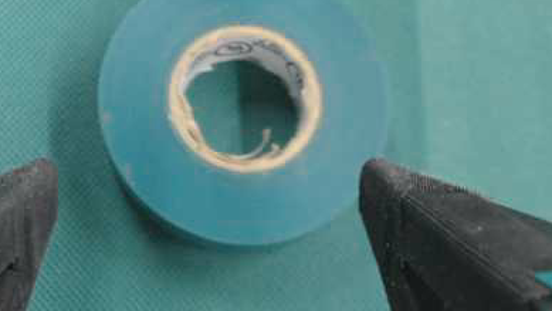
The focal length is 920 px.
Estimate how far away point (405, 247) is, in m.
0.14
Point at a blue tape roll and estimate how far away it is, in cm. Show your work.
Location: (268, 16)
Endpoints: (100, 105), (385, 105)
Size in the image = 385 − 100 = 285 px
Real size ≈ 6.9 cm
Distance from the camera = focal length × real size ÷ size in the image = 920 × 6.9 ÷ 285 = 22.3 cm
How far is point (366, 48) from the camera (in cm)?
22.8
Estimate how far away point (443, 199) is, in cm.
13.4
